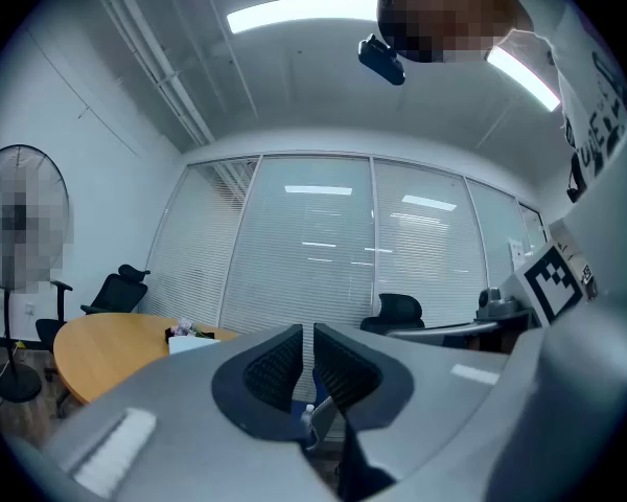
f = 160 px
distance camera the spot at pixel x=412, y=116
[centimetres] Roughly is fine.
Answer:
roughly 156 centimetres
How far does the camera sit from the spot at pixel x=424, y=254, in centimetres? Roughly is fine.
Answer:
roughly 110 centimetres
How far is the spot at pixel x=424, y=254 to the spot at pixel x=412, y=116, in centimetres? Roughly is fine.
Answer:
roughly 200 centimetres
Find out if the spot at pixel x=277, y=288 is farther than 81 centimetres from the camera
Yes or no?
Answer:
yes
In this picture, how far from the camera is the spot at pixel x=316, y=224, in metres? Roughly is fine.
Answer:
roughly 1.22 metres
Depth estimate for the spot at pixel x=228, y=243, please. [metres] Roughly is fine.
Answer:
roughly 1.21 metres
